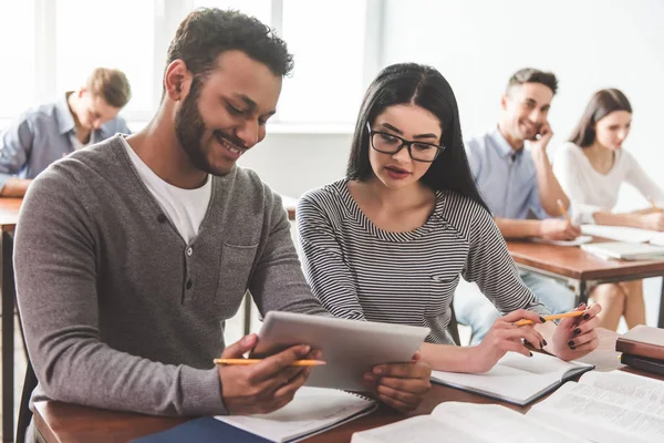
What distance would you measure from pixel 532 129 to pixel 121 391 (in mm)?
2462

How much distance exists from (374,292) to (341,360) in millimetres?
593

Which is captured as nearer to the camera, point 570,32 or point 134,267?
point 134,267

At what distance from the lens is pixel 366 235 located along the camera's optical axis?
69.9 inches

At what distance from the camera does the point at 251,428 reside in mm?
1084

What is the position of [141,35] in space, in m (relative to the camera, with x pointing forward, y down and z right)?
(4.65, -1.11, -1.14)

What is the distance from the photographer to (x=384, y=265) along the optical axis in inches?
69.4

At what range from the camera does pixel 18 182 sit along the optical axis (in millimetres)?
3225

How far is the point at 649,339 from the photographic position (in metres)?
1.55

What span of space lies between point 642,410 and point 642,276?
154cm

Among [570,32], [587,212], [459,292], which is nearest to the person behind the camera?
[459,292]

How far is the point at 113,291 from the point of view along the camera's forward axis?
52.5 inches

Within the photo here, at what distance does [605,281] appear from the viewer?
8.43 ft

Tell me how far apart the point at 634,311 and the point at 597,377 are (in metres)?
2.14

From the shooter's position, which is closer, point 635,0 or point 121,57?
point 635,0

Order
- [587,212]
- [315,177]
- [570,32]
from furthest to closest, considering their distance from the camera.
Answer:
[315,177] > [570,32] > [587,212]

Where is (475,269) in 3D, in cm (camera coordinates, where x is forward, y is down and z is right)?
(189, 12, 35)

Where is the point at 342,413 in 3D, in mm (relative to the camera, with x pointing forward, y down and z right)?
(1177, 291, 16)

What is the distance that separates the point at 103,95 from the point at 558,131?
2443mm

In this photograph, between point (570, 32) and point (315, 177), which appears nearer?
point (570, 32)

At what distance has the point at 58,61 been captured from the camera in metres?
4.40

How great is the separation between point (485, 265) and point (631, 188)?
2.42 meters

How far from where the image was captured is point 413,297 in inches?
69.7
